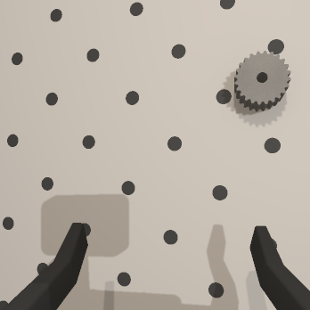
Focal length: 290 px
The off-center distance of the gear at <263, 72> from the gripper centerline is 0.058 m right.
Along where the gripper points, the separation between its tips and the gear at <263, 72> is 0.080 m.
